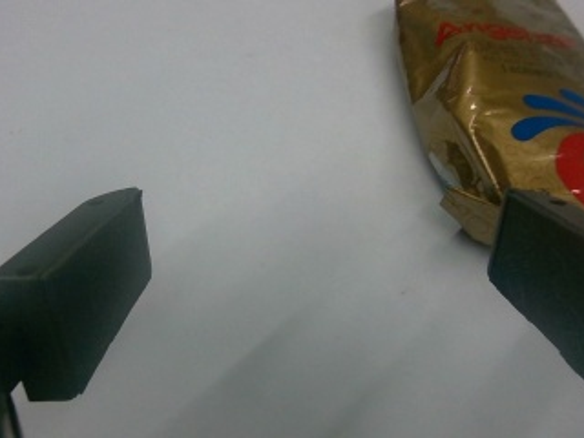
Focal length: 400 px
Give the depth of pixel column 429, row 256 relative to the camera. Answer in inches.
Somewhere near 5.6in.
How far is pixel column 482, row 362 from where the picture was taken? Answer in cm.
Close to 12.1cm.
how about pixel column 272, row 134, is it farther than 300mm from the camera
no
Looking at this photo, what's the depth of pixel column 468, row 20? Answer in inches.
About 6.9in from the camera.
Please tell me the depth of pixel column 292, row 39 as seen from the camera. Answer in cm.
It's about 22.3cm away.
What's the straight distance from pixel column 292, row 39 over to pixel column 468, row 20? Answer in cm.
The distance is about 9.3cm.
